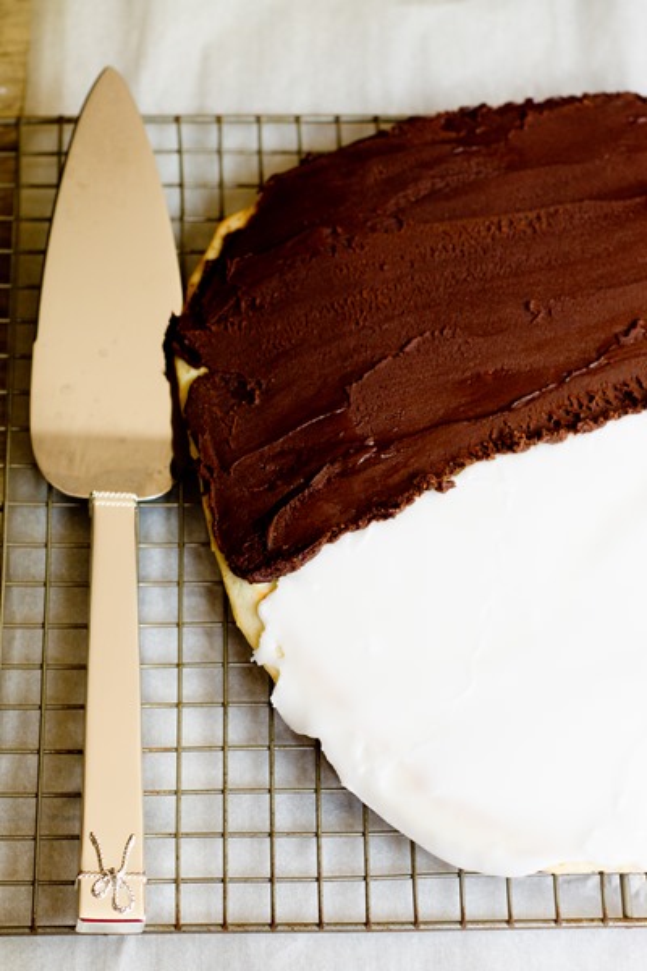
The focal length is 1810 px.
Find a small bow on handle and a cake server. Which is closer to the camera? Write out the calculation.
Small bow on handle: pixel (114, 877), depth ~ 50.7 cm
Cake server: pixel (109, 450), depth ~ 56.0 cm
Compare the depths: 50.7 < 56.0
Closer: small bow on handle
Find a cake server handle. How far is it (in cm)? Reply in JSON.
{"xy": [112, 729], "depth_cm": 52.3}
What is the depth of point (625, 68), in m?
0.665
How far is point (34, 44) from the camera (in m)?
0.659
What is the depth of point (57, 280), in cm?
57.5
